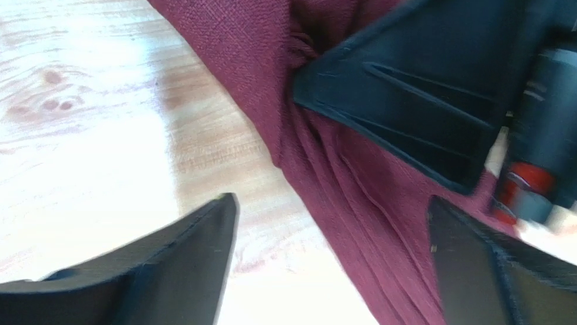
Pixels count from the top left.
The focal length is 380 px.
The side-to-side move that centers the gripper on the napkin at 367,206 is 1.7 cm to the right.
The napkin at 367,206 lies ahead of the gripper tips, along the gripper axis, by 2.5 cm.
